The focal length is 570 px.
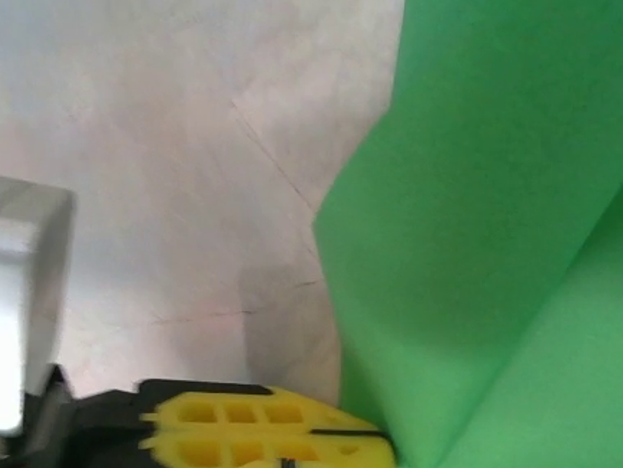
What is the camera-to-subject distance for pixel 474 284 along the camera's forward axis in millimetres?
117

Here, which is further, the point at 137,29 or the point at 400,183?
the point at 137,29

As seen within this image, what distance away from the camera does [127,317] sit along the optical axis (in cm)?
22.3

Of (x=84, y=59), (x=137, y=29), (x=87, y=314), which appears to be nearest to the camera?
(x=137, y=29)

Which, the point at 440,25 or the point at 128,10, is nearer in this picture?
the point at 440,25

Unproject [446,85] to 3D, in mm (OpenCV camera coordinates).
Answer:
(26, -28, 113)

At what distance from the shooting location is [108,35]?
0.582ft

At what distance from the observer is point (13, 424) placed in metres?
0.10

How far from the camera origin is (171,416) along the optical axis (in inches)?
5.53

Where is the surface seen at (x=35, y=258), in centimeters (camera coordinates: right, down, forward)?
(-5.0, 0.4, 9.8)

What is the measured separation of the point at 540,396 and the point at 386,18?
0.282 ft

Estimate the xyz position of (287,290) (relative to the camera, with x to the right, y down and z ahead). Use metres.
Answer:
(-0.007, 0.016, 0.161)

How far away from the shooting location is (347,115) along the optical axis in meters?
0.13

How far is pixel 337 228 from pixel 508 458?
0.07 meters

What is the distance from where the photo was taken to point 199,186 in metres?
0.17

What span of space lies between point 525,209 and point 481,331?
0.03m

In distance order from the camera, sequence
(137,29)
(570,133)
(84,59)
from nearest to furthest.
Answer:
(570,133)
(137,29)
(84,59)

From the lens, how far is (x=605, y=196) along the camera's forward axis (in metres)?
0.10

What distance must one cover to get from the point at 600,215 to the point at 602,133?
15 millimetres

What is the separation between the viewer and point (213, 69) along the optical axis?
0.15m

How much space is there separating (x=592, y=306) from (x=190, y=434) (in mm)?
93

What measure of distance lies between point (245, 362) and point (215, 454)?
0.176ft
